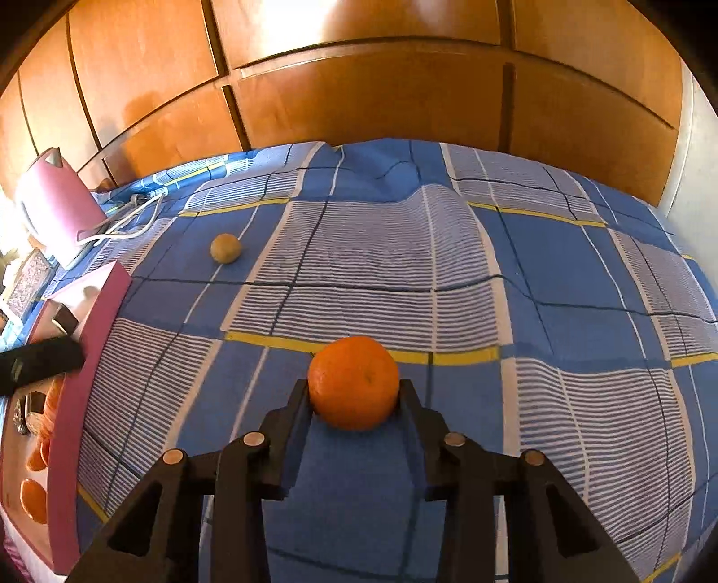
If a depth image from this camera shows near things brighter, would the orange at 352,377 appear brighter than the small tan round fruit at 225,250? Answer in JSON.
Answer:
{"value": "yes"}
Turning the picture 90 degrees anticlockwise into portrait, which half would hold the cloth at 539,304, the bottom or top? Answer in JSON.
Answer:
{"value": "top"}
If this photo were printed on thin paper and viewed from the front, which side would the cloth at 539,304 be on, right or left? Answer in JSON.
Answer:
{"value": "right"}
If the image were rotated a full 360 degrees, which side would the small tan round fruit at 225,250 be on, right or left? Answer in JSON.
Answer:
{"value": "left"}
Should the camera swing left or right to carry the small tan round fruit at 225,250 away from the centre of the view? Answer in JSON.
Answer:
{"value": "right"}
